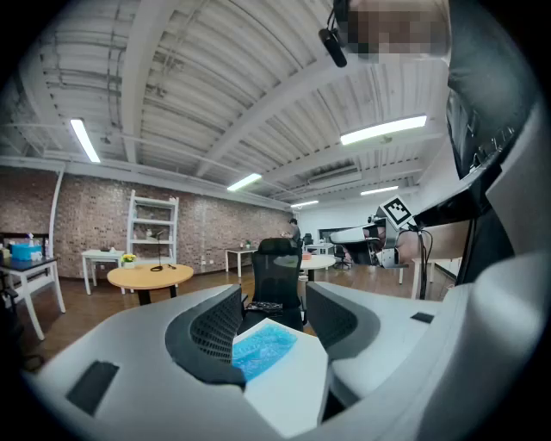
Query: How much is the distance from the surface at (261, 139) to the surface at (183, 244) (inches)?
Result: My estimate is 125.0 inches.
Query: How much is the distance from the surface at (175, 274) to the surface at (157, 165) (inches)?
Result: My estimate is 124.8 inches.
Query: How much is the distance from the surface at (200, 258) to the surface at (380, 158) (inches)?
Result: My estimate is 219.1 inches.
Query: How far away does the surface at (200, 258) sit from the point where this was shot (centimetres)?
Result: Depth: 331.6 centimetres.
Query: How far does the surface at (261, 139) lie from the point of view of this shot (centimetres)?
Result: Somewhere near 232.8 centimetres.
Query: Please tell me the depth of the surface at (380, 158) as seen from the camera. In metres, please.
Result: About 2.625 metres.
